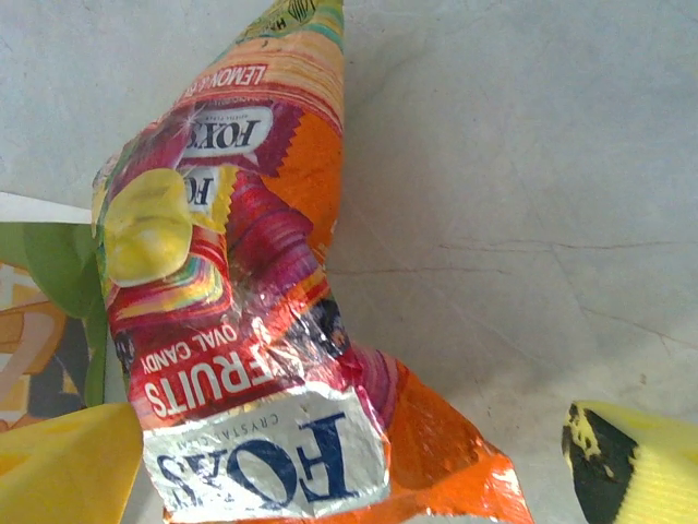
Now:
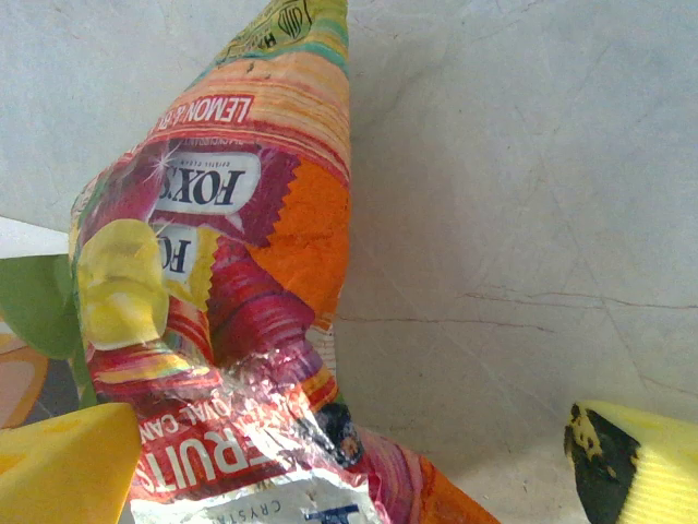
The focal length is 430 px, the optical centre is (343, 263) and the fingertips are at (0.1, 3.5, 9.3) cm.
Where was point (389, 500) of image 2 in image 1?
[370, 384]
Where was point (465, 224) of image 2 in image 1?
[438, 185]
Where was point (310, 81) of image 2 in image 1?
[313, 53]
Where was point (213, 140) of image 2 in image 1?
[234, 99]
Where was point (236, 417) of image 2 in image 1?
[242, 340]
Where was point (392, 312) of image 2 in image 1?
[377, 265]
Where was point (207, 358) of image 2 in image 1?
[223, 274]
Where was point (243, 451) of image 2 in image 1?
[247, 372]
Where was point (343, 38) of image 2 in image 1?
[339, 22]
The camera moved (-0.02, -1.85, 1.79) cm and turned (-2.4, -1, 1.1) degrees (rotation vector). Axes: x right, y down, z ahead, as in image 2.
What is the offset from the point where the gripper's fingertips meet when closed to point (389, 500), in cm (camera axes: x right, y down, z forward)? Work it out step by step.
Match in image 1: (370, 384)
Lens distortion: small
Without the rotation = (370, 384) rotated by (2.4, 1, -1.1) degrees = (379, 364)
Disparity in y = 364 − 500 = -136 px
Pixels from centre = 364 − 263 = 101 px
Depth = (focal length × move down − pixels from centre × move ahead) / disparity = (430 × (-1.85) − 101 × 1.79) / (-136) = (-795.5 − 180.79) / (-136) = -976.29 / (-136) = 7.2 cm
Right of the camera = (x − centre x) × depth / focal length = (389 − 343) × 7.2 / 430 = 0.8 cm
Down from the camera = (y − centre y) × depth / focal length = (500 − 263) × 7.2 / 430 = 4.0 cm
From the fingertips = (right, down, depth) − fingertips = (0.8, 4.0, 7.2) − (0.1, 3.5, 9.3) = (0.7, 0.5, -2.1) cm
Between the fingers? yes
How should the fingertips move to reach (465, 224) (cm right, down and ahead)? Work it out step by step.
Match in image 1: (438, 185)
Lens distortion: small
Without the rotation = (438, 185) rotated by (2.4, 1, -1.1) degrees = (445, 164)
Disparity in y = 164 − 224 = -60 px
Pixels from centre = 164 − 263 = -99 px
Depth = (focal length × move down − pixels from centre × move ahead) / disparity = (430 × (-1.85) − (-99) × 1.79) / (-60) = (-795.5 − (-177.21)) / (-60) = -618.29 / (-60) = 10.3 cm
Right of the camera = (x − centre x) × depth / focal length = (465 − 343) × 10.3 / 430 = 2.9 cm
Down from the camera = (y − centre y) × depth / focal length = (224 − 263) × 10.3 / 430 = -0.9 cm
From the fingertips = (right, down, depth) − fingertips = (2.9, -0.9, 10.3) − (0.1, 3.5, 9.3) = (2.8, -4.4, 1.0) cm
Between the fingers? no
